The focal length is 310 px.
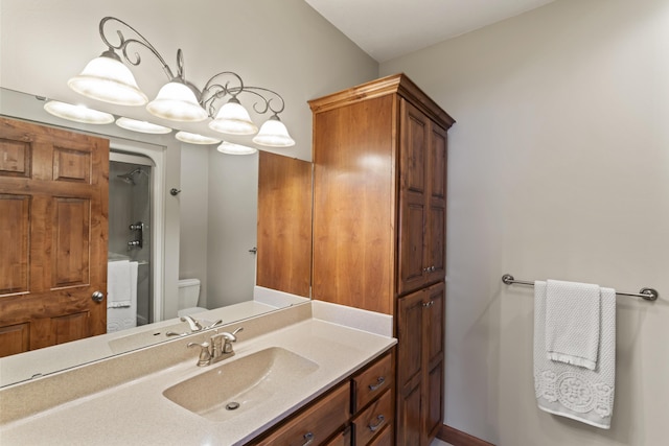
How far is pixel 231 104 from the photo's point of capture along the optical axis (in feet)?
4.47

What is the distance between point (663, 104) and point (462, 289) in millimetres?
1398

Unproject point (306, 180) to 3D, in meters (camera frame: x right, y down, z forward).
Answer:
(-0.17, -0.26, 1.85)

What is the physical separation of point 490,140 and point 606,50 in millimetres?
685

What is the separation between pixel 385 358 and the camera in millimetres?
1473

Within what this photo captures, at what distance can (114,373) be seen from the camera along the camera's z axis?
106 cm

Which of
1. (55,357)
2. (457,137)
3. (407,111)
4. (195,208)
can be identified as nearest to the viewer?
(55,357)

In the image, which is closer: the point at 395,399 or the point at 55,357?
the point at 55,357

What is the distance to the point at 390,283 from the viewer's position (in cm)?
156

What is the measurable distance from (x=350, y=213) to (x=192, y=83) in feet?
3.16

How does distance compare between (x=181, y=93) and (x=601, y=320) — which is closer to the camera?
(x=181, y=93)

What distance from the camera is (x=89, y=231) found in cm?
104

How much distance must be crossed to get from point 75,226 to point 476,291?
6.92 feet

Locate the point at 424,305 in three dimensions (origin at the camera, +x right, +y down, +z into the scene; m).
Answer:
(0.54, 0.49, 1.84)

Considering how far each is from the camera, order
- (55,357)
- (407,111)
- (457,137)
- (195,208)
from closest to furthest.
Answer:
(55,357), (195,208), (407,111), (457,137)

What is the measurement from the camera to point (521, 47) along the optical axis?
6.24 ft

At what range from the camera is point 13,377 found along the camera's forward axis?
0.88 meters

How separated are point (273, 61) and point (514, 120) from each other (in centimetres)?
148

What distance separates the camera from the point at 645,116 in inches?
61.3

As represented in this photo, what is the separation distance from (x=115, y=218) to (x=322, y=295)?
109 centimetres

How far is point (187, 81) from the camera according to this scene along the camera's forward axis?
1.29m

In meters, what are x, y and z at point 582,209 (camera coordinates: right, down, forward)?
(1.37, -0.08, 1.71)

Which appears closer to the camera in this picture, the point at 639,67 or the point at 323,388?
the point at 323,388
